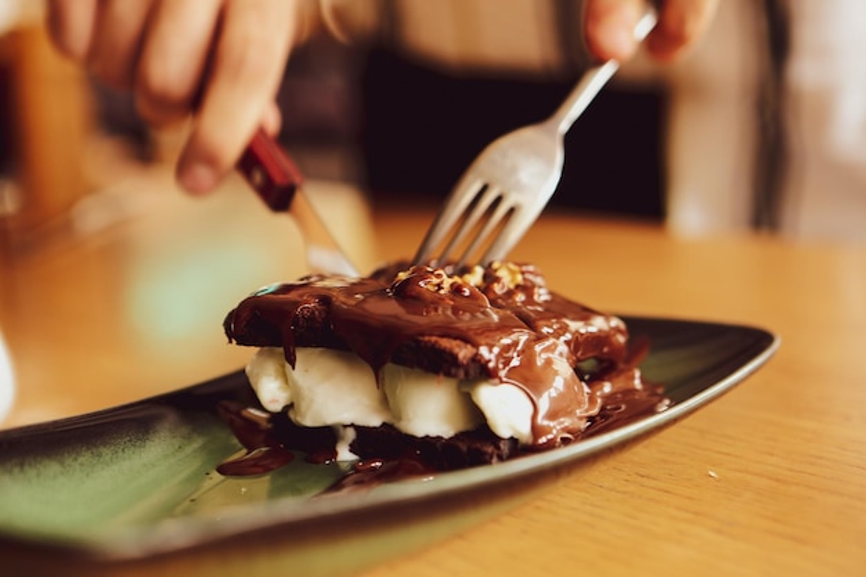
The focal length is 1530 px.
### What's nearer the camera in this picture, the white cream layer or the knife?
white cream layer

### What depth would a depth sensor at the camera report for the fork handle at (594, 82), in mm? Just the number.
460

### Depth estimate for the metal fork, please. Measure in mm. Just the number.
439

